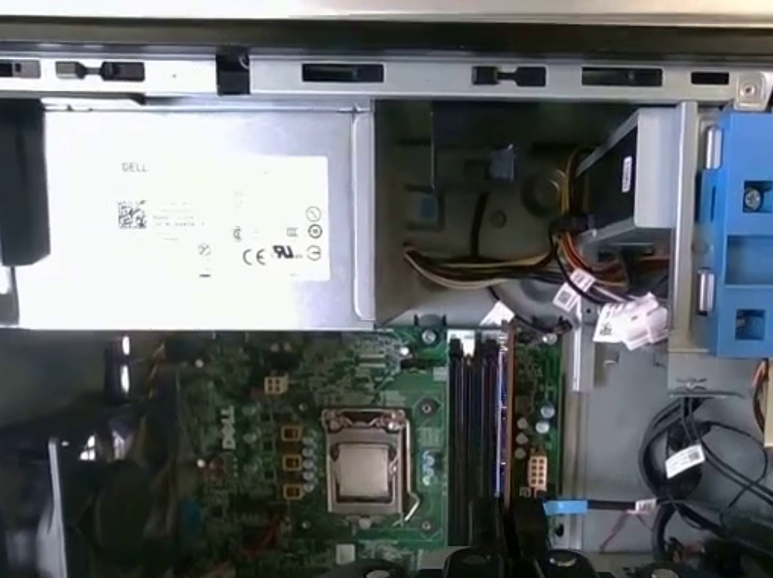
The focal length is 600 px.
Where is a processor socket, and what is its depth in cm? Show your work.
Pixel: (365, 439)
Opposite edges: (365, 408), (365, 515)
Apparent span = 515 - 408 = 107 px
Real span ≈ 6.6 cm
Distance from the camera = focal length · real span / apparent span = 600 · 6.6 / 107 = 37.0 cm
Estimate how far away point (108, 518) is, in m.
0.257
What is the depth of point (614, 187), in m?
0.240
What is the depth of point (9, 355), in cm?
22.4
